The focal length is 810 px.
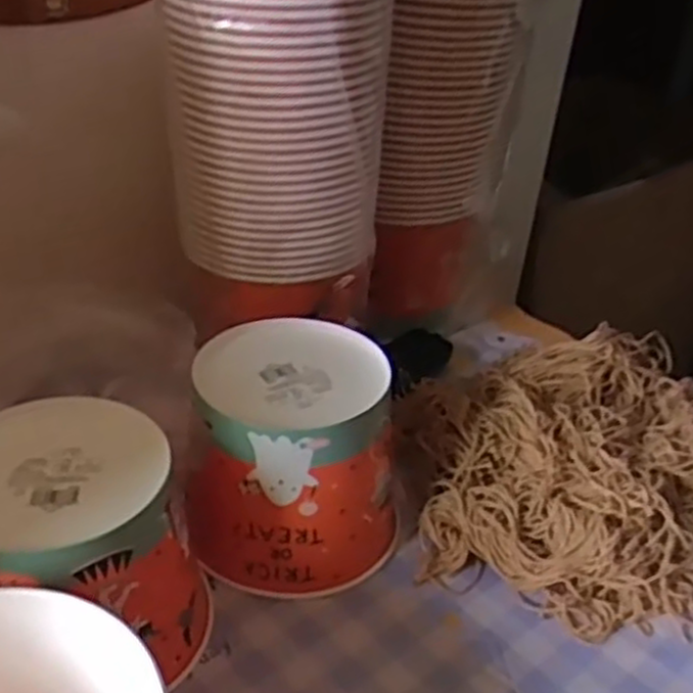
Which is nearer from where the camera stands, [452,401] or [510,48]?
[452,401]

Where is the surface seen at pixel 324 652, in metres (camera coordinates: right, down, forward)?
(-0.014, 0.196, 0.503)

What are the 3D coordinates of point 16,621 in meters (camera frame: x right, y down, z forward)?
(-0.156, 0.130, 0.368)

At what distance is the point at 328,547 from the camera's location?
0.526m

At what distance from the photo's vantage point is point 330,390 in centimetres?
53.3

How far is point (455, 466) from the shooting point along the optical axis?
61.0 centimetres

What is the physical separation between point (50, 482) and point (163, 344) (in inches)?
8.35

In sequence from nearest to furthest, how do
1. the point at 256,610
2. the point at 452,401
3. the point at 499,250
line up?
1. the point at 256,610
2. the point at 452,401
3. the point at 499,250

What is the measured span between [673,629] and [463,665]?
148 mm

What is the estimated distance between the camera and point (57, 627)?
1.205ft

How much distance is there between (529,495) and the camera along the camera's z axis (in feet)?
1.906

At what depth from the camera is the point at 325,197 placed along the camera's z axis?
2.026ft

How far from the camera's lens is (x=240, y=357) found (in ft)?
1.805

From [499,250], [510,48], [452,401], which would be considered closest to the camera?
[452,401]

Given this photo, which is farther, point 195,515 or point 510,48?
point 510,48

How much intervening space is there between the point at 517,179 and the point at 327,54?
2.255ft

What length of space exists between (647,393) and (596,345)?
2.49 inches

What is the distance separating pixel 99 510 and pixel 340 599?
0.641 ft

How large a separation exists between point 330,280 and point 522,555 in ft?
0.883

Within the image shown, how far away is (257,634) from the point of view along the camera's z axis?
0.514 meters

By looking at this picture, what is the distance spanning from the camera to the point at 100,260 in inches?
25.60

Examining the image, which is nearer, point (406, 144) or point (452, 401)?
point (452, 401)

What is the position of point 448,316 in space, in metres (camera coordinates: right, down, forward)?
(0.105, -0.030, 0.841)
